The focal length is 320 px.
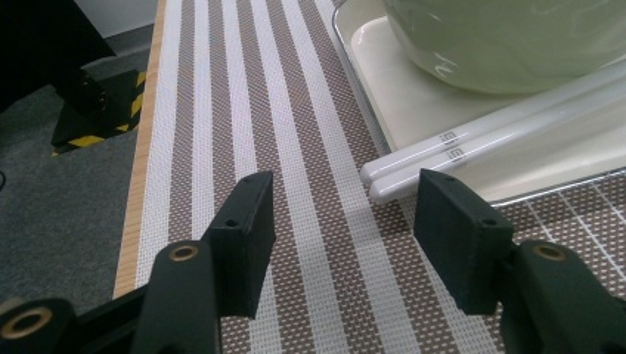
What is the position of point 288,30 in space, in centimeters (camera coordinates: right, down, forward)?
(-1.6, -9.8, 21.3)

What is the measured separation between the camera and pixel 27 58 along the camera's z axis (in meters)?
0.97

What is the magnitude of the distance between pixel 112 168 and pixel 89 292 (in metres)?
0.39

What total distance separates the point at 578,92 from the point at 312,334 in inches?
5.42

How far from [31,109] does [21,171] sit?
1.104 feet

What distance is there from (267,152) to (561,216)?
0.12m

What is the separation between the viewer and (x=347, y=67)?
0.18 metres

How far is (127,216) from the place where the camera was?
0.506 ft

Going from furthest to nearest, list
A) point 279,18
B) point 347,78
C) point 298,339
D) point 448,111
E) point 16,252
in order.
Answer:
point 16,252
point 279,18
point 347,78
point 448,111
point 298,339

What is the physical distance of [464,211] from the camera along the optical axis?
7.2cm

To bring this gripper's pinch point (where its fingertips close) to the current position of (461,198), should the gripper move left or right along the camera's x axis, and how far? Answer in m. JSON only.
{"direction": "right", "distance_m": 0.026}

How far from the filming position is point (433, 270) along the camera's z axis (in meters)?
0.12

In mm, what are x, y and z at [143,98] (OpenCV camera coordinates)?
(-107, -50, 202)

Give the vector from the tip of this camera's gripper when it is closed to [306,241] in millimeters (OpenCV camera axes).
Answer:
(-13, 20, 18)

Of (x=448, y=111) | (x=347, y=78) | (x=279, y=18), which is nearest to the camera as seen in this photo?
(x=448, y=111)

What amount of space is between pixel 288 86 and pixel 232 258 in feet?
0.43

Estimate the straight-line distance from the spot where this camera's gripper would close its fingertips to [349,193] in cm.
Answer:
2.7

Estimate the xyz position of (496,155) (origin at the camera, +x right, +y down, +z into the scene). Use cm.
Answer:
(7.7, -0.9, 13.2)

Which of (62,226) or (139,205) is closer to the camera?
(139,205)

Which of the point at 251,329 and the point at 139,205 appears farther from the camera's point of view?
the point at 139,205

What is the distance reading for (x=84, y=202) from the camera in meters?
0.96

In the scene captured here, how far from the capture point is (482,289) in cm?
7.1

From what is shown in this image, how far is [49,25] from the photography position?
3.357 ft

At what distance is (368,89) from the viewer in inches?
6.08

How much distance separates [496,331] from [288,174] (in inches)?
3.90

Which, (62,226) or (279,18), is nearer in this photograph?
(279,18)

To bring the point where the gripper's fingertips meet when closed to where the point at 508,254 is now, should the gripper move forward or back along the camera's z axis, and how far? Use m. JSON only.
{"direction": "back", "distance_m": 0.045}
